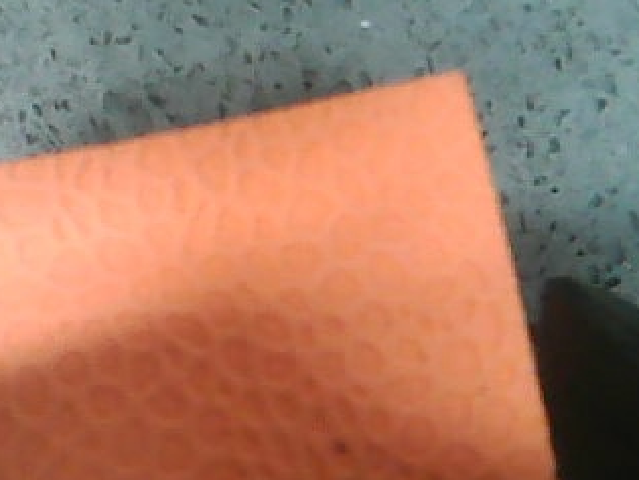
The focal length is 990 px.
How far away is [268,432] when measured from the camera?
0.306 ft

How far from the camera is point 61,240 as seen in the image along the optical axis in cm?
9.3

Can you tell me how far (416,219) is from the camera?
0.313 ft

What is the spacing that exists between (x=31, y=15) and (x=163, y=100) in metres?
0.026

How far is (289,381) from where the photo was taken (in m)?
0.094

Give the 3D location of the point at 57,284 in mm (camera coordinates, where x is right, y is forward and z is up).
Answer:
(-24, 92, -4)

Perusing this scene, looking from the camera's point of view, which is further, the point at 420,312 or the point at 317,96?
the point at 317,96

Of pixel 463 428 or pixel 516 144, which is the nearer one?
pixel 463 428

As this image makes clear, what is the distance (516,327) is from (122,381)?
3.7 cm

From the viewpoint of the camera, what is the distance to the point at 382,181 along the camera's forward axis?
0.314 feet

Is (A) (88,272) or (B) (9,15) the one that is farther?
(B) (9,15)

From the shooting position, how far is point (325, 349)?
94mm

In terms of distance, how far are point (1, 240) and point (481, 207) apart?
0.045 meters

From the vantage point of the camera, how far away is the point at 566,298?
10.7 cm

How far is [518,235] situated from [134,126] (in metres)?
0.063

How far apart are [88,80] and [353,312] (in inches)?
3.14

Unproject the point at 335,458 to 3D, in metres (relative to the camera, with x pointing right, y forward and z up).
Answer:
(0.001, 0.094, -0.020)

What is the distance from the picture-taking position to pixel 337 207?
95mm

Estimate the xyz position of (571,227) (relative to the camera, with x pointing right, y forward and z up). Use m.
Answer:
(0.039, 0.161, 0.002)

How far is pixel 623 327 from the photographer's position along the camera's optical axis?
0.097 meters

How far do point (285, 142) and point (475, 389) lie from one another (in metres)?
0.029
